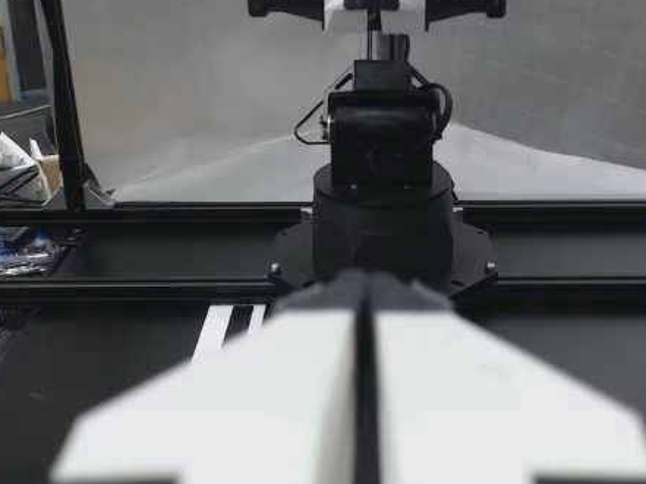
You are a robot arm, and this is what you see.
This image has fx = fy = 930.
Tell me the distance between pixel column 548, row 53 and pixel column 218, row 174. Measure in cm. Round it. 39 cm
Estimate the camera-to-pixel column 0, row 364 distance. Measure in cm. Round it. 70 cm
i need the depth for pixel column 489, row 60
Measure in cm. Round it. 105 cm
